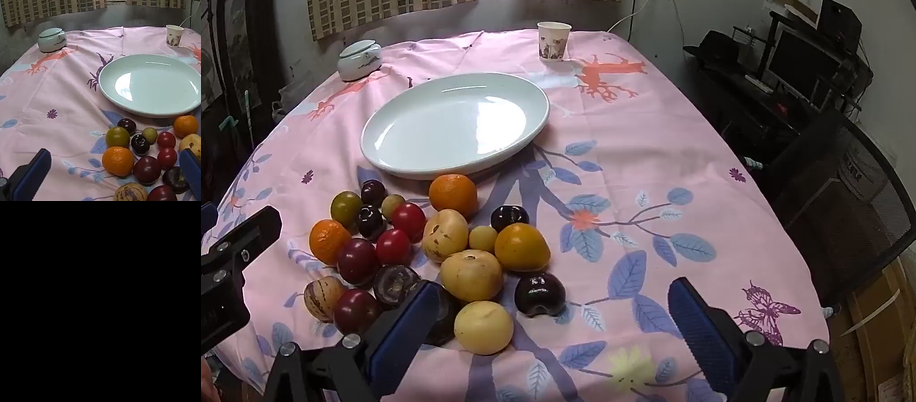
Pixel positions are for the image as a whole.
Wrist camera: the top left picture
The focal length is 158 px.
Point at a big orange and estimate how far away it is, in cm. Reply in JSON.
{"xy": [118, 161], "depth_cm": 20.0}
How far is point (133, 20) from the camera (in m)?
1.162
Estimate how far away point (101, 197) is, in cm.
18.7
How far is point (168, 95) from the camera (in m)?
0.345
